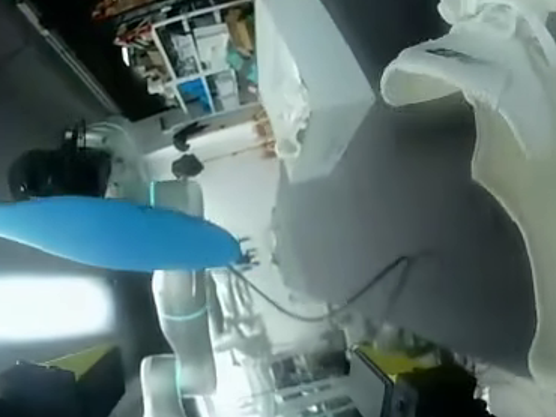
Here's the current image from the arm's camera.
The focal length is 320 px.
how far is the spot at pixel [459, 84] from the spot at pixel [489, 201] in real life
Close to 23.5 centimeters.
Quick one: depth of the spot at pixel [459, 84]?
Its depth is about 8.1 centimeters.
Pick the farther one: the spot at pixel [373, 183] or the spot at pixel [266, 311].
The spot at pixel [266, 311] is the more distant one.
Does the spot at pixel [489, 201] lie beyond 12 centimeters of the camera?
Yes
